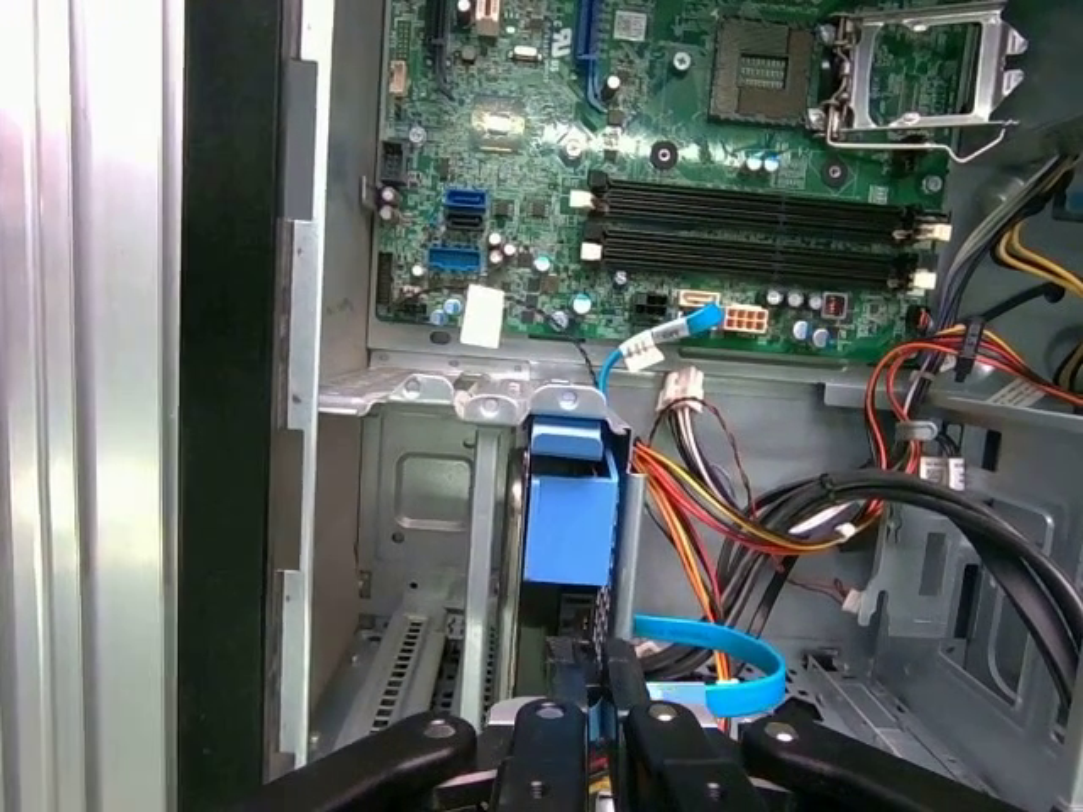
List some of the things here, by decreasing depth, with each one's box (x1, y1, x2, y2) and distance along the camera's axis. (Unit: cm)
white cable connector: [657, 367, 706, 413]; 29.9 cm
green motherboard: [374, 0, 973, 362]; 28.8 cm
black RAM slot: [601, 228, 915, 288]; 28.6 cm
black RAM slot: [589, 171, 919, 244]; 28.5 cm
metal CPU socket bracket: [809, 0, 1027, 162]; 27.9 cm
black cable bundle: [768, 470, 1083, 705]; 20.7 cm
blue plastic drive caddy: [633, 616, 785, 717]; 16.4 cm
blue plastic drive caddy: [523, 416, 619, 589]; 16.1 cm

